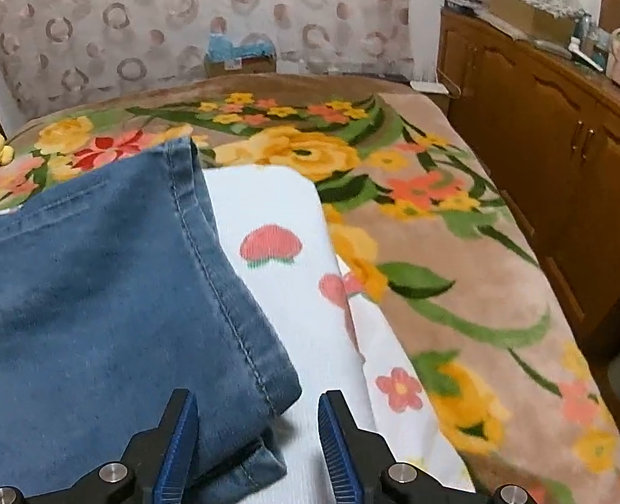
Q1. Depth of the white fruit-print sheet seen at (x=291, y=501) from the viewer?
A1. Roughly 12.7 centimeters from the viewpoint.

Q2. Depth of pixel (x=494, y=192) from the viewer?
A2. Roughly 83.0 centimeters from the viewpoint.

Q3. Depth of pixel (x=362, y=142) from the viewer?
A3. Roughly 95.8 centimeters from the viewpoint.

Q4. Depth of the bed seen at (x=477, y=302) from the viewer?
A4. Roughly 58.0 centimeters from the viewpoint.

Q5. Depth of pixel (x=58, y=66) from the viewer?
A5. Roughly 159.3 centimeters from the viewpoint.

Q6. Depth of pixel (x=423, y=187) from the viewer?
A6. Roughly 81.5 centimeters from the viewpoint.

